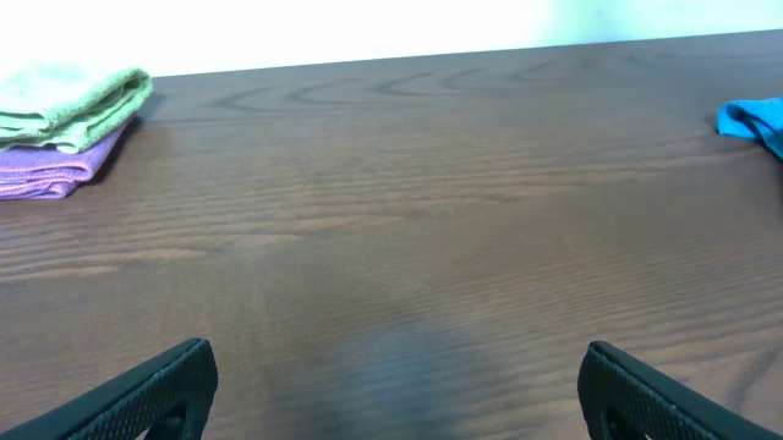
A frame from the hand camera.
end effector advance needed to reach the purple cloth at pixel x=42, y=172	252 mm
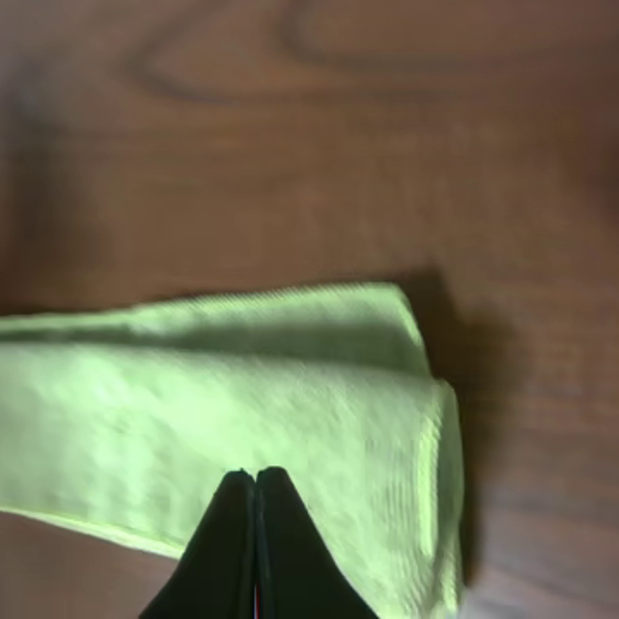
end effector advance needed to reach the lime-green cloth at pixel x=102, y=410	154 mm
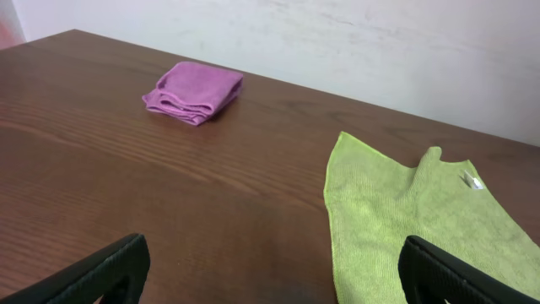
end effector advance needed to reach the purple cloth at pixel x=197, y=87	373 mm
